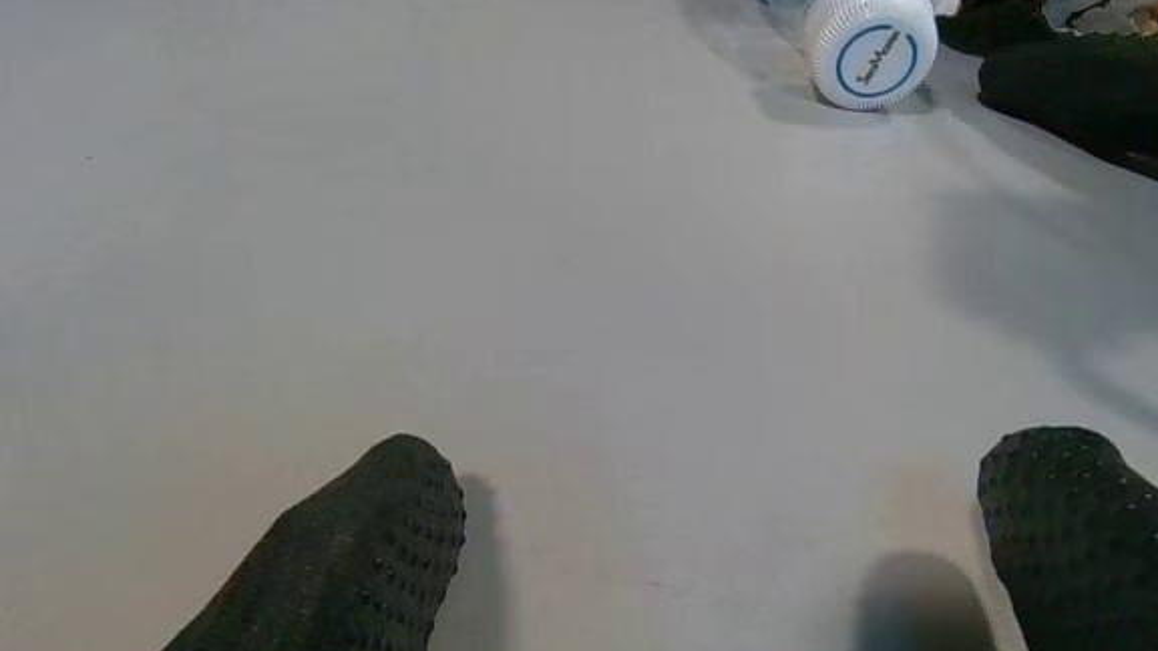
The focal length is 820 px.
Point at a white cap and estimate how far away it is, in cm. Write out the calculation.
Location: (869, 27)
Edges: (808, 54), (934, 18)
Size in pixels = √((934 - 808)² + (54 - 18)²) = 131 px
Actual size ≈ 2.9 cm
Distance = focal length × actual size / size in pixels = 820 × 2.9 / 131 = 18.2 cm
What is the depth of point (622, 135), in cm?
17.4
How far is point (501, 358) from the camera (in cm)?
12.5
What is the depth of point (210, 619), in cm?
6.3
